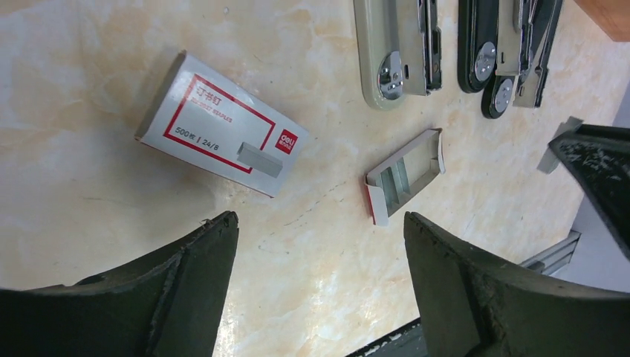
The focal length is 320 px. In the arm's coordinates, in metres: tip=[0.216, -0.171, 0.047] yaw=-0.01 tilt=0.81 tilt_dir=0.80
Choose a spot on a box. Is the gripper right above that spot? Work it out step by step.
Box: pixel (209, 124)
Going straight down, the gripper lands at: (279, 195)
Error right in the picture ≈ -0.039 m
Error up in the picture ≈ 0.046 m
Picture right, in the arm's axes = (cos(yaw), sin(yaw)) = (cos(-0.01), sin(-0.01)) = (1.000, -0.010)
Picture up, in the arm's axes = (-sin(yaw), cos(yaw)) = (0.010, 1.000)
Move = error right × picture right + error up × picture up = -0.039 × (1.000, -0.010) + 0.046 × (0.010, 1.000) = (-0.039, 0.046) m
Goal = tip + move = (0.216, -0.171) + (-0.039, 0.046) = (0.177, -0.125) m
Length of the move = √((-0.039)² + 0.046²) = 0.060 m
Lined up (within 0.02 m)? 0.060 ≥ 0.02, so no
